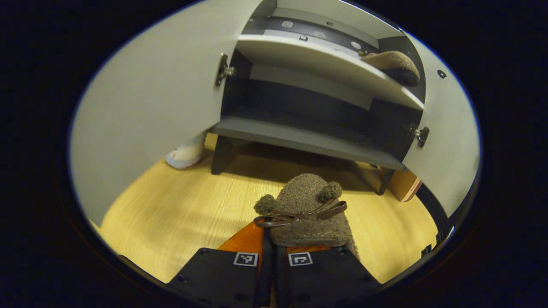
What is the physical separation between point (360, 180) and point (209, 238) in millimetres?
450

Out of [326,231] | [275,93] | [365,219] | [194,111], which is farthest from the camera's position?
[275,93]

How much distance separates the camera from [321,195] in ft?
0.361

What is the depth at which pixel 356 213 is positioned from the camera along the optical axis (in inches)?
10.03

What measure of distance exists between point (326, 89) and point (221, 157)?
1.482 ft

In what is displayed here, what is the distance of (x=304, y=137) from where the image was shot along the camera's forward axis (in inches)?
10.88

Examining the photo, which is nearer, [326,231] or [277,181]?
[326,231]

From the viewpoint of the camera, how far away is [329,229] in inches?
3.01

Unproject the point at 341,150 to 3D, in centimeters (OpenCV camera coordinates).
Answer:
(13.4, -0.9, 24.8)

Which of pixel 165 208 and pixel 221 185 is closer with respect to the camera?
pixel 165 208

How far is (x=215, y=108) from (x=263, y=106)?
32.3 cm

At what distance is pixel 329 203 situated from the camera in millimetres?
102

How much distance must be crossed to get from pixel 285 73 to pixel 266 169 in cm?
38.8

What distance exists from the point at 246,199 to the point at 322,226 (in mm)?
198

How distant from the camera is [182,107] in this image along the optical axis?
123 mm

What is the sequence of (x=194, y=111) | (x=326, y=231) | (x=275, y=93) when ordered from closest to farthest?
1. (x=326, y=231)
2. (x=194, y=111)
3. (x=275, y=93)

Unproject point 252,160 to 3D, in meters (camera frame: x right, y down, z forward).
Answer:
(-0.059, 0.019, 0.381)

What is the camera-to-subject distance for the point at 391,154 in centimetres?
32.1

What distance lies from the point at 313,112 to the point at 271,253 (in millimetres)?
539

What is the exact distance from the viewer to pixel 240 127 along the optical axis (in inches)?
10.14

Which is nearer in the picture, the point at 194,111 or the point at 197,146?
the point at 194,111

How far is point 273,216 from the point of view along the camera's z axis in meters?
0.103

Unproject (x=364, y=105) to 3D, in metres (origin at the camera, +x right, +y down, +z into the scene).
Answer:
(0.384, -0.235, 0.453)
